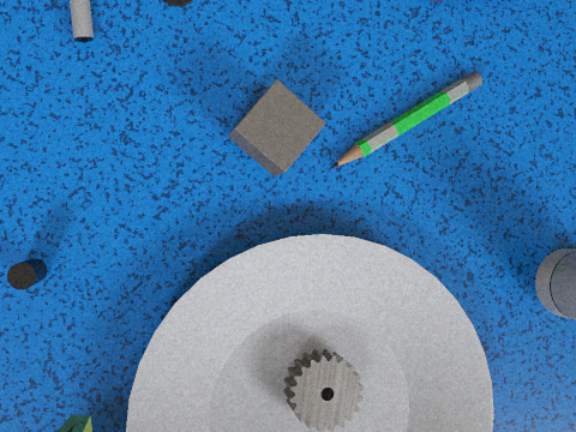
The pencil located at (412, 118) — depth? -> 37.1 cm
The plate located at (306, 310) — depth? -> 36.3 cm
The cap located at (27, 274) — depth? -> 30.6 cm
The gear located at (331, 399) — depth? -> 34.6 cm
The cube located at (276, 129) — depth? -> 32.7 cm
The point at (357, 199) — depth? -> 37.4 cm
